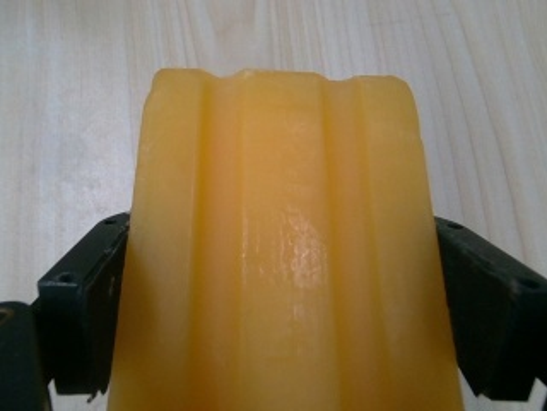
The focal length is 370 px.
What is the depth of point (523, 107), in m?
0.19
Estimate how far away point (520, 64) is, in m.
0.20
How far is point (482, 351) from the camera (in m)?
0.07
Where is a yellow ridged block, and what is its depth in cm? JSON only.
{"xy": [282, 312], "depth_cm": 7.4}
